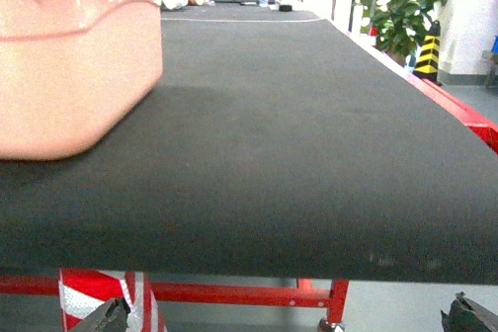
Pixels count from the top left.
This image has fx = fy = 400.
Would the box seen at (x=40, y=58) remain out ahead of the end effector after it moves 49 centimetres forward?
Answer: no
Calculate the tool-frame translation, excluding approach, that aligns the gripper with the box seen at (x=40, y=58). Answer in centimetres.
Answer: left by 15.6 centimetres, then up by 3.0 centimetres
